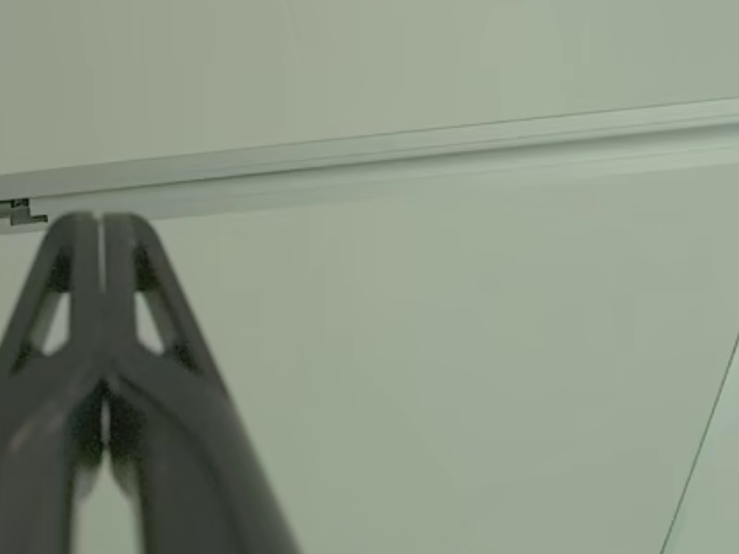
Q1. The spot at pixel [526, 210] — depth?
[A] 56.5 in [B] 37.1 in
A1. [B] 37.1 in

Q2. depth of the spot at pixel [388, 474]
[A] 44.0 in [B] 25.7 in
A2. [A] 44.0 in

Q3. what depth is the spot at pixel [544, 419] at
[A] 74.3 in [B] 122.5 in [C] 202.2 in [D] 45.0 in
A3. [D] 45.0 in

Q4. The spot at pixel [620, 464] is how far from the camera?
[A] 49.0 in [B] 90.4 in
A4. [A] 49.0 in

